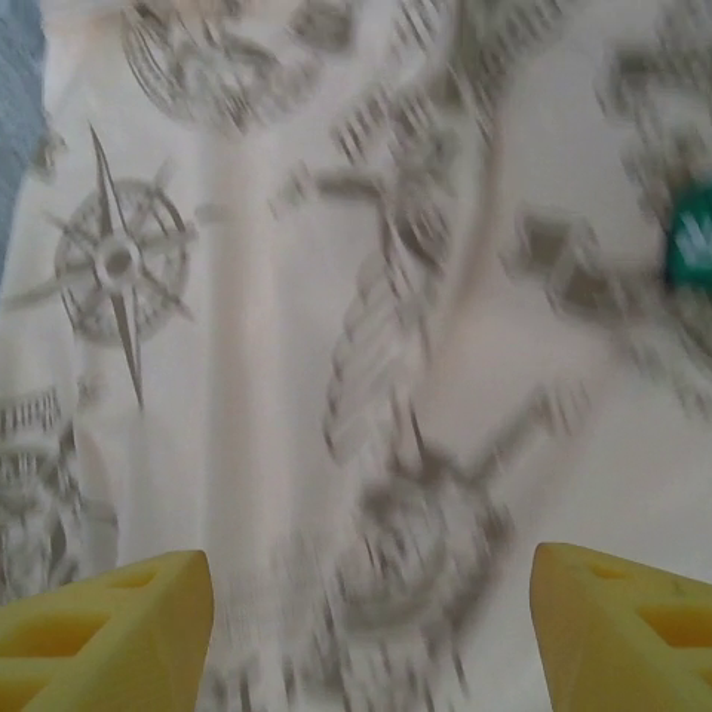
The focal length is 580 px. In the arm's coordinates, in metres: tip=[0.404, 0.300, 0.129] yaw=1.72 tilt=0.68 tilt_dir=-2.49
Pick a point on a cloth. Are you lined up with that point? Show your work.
Cloth: pixel (338, 333)
Spot straight below the gripper: (486, 505)
Gap right in the image: about -0.050 m
Gap up in the image: about 0.061 m
Image right, in the arm's axes = (cos(yaw), sin(yaw)) = (cos(1.72), sin(1.72)) = (-0.149, 0.989)
Image up, in the arm's axes = (-sin(yaw), cos(yaw)) = (-0.989, -0.149)
Move = gap right * image right + gap up * image up = -0.050 * (-0.149, 0.989) + 0.061 * (-0.989, -0.149) = (-0.053, -0.059) m
Target = tip + move = (0.404, 0.300) + (-0.053, -0.059) = (0.351, 0.241) m
Length of the move = sqrt((-0.053)^2 + (-0.059)^2) = 0.079 m
Lined up (within 0.02 m)? 0.079 >= 0.02, so no
